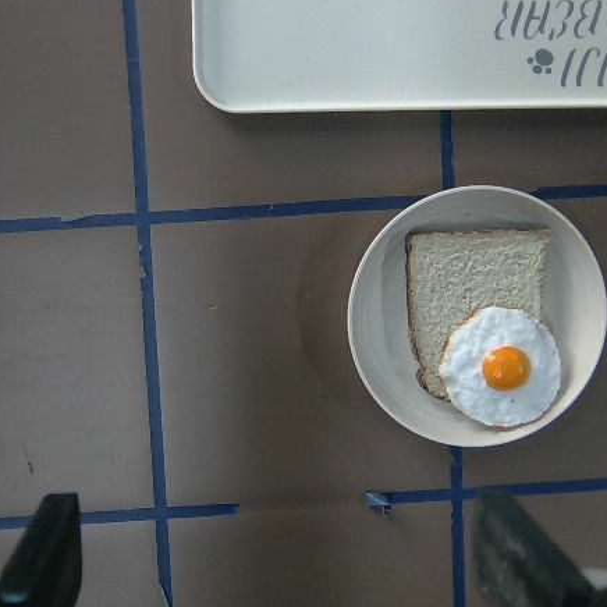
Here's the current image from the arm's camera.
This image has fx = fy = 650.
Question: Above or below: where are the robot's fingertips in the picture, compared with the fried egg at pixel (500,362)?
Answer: below

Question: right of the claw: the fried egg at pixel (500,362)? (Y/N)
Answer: Y

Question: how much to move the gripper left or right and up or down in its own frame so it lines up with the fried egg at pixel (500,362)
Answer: right by 195 millimetres, down by 43 millimetres

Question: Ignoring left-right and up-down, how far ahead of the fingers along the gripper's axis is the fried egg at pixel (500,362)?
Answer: 324 millimetres

